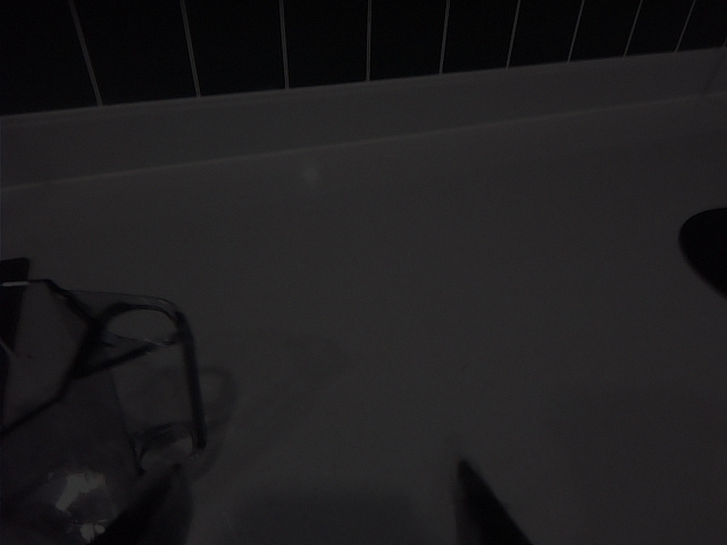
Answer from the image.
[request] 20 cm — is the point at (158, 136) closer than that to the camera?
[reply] No.
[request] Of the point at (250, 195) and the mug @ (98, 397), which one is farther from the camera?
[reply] The point at (250, 195) sits farther back.
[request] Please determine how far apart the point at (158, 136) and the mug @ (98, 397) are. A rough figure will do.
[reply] About 30 cm.
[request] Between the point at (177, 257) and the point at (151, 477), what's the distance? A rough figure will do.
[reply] That's roughly 17 cm.
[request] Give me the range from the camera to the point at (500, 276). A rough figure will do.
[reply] 35 cm.
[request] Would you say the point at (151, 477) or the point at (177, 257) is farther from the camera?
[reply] the point at (177, 257)
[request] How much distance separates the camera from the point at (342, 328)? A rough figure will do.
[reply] The camera is 31 cm from the point at (342, 328).
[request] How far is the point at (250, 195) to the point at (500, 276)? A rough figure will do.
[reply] Close to 21 cm.
